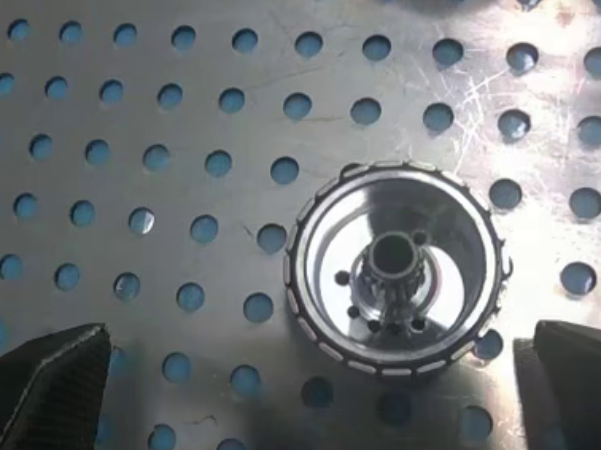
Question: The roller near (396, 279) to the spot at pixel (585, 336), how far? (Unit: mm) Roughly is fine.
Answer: Around 28 millimeters.

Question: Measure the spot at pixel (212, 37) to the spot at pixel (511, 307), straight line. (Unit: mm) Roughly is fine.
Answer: Around 88 millimeters.

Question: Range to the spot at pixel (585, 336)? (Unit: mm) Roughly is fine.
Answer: Around 91 millimeters.

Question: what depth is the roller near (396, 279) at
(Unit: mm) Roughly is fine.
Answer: Around 99 millimeters.

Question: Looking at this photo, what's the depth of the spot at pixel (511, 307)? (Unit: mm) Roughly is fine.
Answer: Around 117 millimeters.

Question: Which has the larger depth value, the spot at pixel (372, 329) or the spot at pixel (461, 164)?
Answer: The spot at pixel (461, 164).

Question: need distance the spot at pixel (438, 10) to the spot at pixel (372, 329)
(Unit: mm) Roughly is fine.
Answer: Around 75 millimeters.

